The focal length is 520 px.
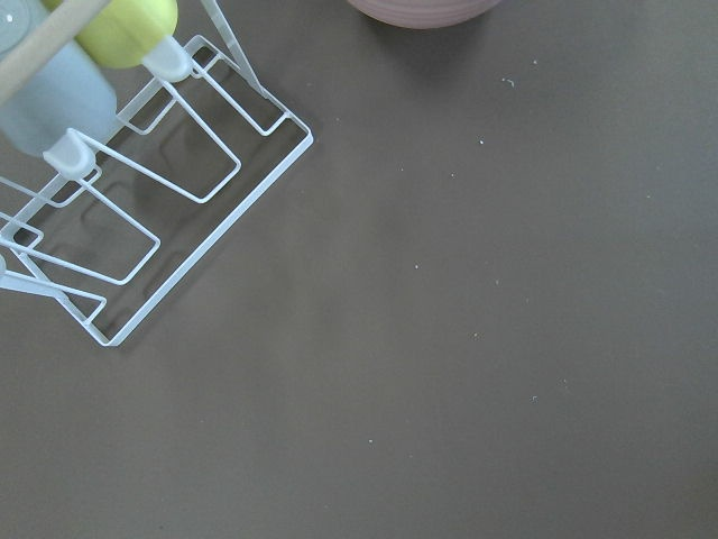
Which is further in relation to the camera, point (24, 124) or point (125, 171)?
point (125, 171)

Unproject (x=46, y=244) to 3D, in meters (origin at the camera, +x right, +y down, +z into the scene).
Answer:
(-0.247, -0.022, 0.412)

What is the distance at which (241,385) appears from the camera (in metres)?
0.386

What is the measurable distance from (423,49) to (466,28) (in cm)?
3.9

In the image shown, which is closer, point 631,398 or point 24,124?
point 24,124

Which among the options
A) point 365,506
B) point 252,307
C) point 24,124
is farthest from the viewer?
point 252,307

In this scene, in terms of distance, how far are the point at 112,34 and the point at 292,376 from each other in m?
0.252

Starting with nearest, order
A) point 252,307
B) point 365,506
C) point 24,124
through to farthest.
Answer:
1. point 24,124
2. point 365,506
3. point 252,307

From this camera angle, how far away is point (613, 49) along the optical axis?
1.343ft

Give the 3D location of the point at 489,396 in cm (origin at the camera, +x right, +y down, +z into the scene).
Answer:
(9.3, 8.9, 37.3)

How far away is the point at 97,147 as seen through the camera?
0.283m

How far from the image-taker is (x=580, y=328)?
0.377 meters

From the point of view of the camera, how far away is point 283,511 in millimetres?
370

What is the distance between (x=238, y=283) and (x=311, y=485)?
15.7cm

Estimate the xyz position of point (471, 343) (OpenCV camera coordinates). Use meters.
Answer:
(0.082, 0.051, 0.380)

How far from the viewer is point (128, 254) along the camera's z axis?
16.01 inches

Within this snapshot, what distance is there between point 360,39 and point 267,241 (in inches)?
7.15

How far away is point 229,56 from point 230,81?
2.1cm

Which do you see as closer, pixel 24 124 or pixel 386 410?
pixel 24 124

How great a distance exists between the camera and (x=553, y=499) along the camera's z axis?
360 millimetres

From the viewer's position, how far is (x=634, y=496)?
1.172ft

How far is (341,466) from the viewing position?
1.221ft

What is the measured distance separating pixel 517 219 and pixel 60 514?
401mm
